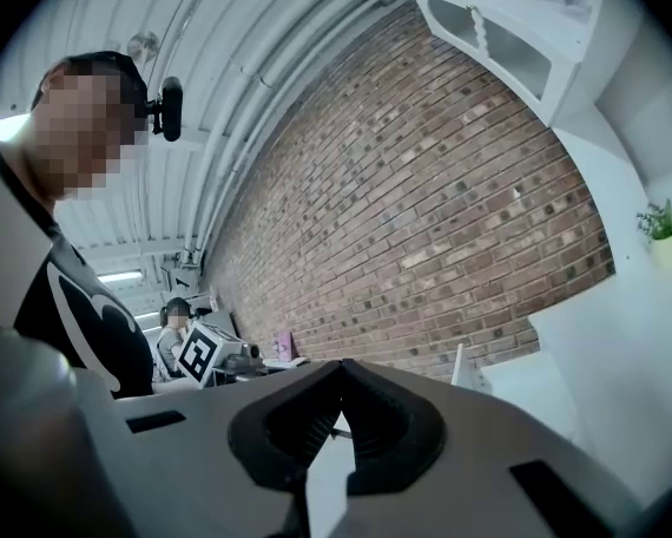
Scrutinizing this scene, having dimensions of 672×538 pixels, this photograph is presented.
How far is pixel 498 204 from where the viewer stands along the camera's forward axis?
0.499 metres

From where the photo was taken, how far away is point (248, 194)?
1618 millimetres

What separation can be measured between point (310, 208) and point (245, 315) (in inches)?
62.39

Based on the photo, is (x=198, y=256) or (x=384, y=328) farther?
(x=198, y=256)

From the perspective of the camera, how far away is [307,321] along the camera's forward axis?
1.244 meters

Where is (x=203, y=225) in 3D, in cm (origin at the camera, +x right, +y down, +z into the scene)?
(-166.5, -54.4, 192.8)

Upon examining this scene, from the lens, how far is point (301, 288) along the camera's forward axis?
4.055 ft

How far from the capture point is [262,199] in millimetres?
1445

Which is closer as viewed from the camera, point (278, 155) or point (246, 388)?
point (246, 388)

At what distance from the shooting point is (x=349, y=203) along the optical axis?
2.981 ft

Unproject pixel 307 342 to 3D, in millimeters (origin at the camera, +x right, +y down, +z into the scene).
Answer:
(-220, 556, 1280)

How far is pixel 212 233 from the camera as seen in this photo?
2.378 metres

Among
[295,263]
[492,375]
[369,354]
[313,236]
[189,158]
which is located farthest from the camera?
[189,158]

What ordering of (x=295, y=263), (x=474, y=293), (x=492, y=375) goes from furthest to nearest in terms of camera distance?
(x=295, y=263)
(x=474, y=293)
(x=492, y=375)

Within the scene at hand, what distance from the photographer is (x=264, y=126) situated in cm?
124.2

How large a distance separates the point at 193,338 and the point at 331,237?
2.894ft

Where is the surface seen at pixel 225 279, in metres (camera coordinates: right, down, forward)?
(-1.551, 0.136, 2.291)

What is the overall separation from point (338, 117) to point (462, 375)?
1355mm

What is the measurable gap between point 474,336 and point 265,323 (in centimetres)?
167.7

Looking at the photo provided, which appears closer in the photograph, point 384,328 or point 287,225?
point 384,328

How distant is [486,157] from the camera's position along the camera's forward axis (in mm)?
491

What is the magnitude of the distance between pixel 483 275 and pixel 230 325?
267.0 centimetres

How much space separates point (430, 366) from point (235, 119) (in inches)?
89.93
